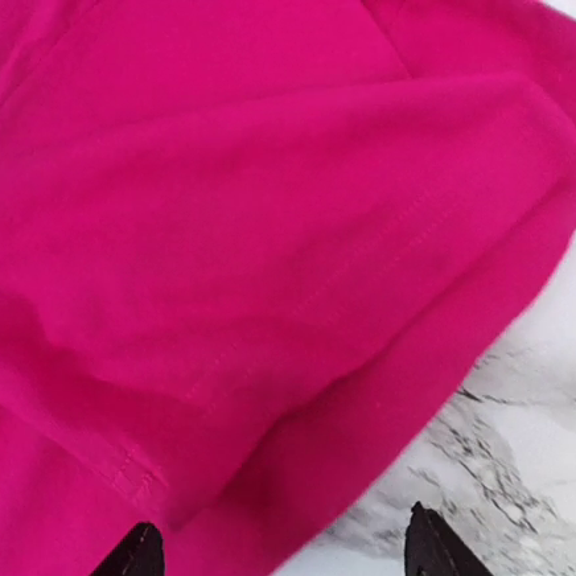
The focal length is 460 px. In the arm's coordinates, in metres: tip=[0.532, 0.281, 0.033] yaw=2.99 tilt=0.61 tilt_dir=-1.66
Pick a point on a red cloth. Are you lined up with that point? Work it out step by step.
Red cloth: at (194, 250)
Where the gripper would land if lowered vertically: (280, 520)
Error right in the picture ≈ -0.022 m
Error up in the picture ≈ 0.072 m
Picture right, in the arm's axes = (cos(yaw), sin(yaw)) = (cos(2.99), sin(2.99)) = (-0.989, 0.151)
Picture up, in the arm's axes = (-sin(yaw), cos(yaw)) = (-0.151, -0.989)
Move = error right * picture right + error up * picture up = -0.022 * (-0.989, 0.151) + 0.072 * (-0.151, -0.989) = (0.011, -0.075) m
Target = tip + move = (0.532, 0.281) + (0.011, -0.075) = (0.543, 0.206) m
Length of the move = sqrt(0.011^2 + (-0.075)^2) = 0.076 m
Lined up (within 0.02 m)? 0.076 >= 0.02, so no
